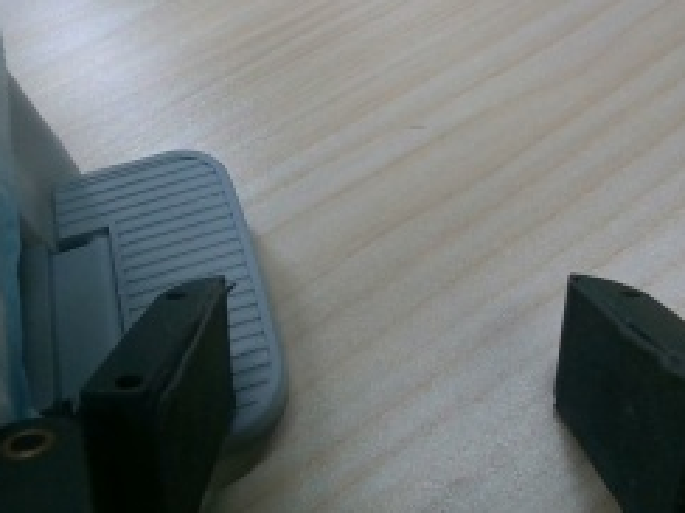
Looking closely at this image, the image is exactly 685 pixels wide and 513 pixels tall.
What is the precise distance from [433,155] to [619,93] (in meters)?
0.048

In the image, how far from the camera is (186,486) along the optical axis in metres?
0.072

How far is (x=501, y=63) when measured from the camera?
164 millimetres

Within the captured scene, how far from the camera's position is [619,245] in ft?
0.409

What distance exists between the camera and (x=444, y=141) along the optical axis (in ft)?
0.495

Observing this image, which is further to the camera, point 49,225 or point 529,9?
point 529,9

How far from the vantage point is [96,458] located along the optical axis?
6.4 centimetres

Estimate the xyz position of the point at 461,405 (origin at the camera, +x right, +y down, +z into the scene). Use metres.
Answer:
(0.022, 0.028, 0.111)

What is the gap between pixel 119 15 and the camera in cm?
21.5

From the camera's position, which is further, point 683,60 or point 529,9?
point 529,9

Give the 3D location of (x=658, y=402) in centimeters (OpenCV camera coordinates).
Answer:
(3.6, 1.7, 6.9)

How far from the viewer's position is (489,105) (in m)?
0.155

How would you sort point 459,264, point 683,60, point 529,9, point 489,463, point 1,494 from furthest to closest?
1. point 529,9
2. point 683,60
3. point 459,264
4. point 489,463
5. point 1,494

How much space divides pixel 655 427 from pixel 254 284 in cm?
7.3

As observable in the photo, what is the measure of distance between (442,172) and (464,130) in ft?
0.048

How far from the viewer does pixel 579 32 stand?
0.542ft

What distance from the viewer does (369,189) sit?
0.146m

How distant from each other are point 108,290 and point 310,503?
0.057 meters

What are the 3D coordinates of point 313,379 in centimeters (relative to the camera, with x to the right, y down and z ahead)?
(-0.6, 2.4, 12.0)

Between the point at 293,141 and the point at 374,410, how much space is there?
3.06 inches

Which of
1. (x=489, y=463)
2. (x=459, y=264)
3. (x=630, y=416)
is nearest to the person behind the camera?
(x=630, y=416)

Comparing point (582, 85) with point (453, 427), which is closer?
point (453, 427)

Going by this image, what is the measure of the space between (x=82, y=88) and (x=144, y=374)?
0.154 meters
